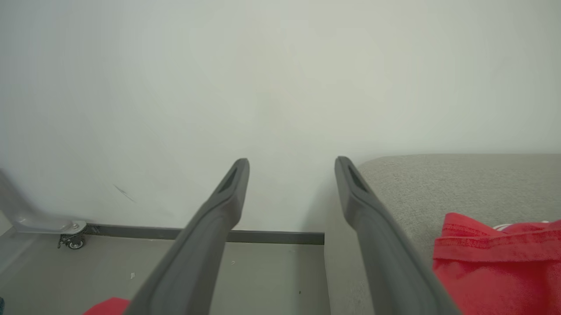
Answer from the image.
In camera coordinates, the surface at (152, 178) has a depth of 0.52 metres.
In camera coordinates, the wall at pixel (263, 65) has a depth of 0.37 metres.
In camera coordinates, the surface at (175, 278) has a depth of 0.06 metres.
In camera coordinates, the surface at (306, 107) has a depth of 0.40 metres.
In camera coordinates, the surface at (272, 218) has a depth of 0.57 metres.
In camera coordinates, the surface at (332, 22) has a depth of 0.33 metres.
